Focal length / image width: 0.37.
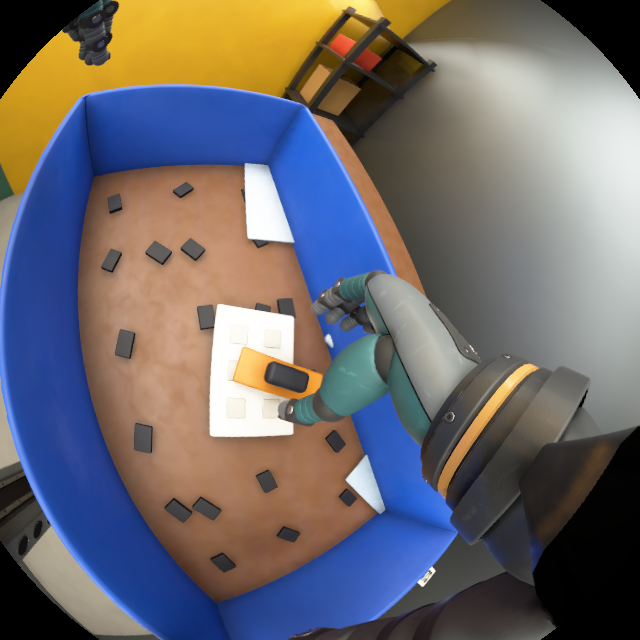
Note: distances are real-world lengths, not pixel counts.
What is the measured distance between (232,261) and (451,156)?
1041 millimetres

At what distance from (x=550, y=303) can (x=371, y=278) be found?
95.4 cm

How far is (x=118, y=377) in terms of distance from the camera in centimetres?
21.7

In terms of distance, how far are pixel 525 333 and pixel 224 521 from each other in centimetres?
109.4

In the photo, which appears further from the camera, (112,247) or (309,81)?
(309,81)

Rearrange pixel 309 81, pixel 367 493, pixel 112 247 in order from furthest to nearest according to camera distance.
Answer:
1. pixel 309 81
2. pixel 367 493
3. pixel 112 247

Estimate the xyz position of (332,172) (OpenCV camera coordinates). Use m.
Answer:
(0.018, -0.216, 0.296)

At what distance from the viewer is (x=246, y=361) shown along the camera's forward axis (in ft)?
0.965

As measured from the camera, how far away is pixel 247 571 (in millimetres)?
202

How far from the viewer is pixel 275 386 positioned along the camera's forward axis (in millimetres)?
306

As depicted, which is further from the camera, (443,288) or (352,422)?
(443,288)

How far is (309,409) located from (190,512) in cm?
27.3

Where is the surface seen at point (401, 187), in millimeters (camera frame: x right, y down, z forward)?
(412, -670, 1005)

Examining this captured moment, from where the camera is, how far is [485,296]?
814mm

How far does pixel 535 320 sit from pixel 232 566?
3.732 feet

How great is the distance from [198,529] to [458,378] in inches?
14.68

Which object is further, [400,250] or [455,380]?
[400,250]

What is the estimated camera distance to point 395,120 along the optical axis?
34.65 inches

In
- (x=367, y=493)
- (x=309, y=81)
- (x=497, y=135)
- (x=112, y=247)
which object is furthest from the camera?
(x=309, y=81)

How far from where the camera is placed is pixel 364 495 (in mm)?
341

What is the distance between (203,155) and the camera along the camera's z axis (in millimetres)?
337

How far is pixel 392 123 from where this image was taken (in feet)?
2.956

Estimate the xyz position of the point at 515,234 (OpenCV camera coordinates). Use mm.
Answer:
(760, -332, 644)
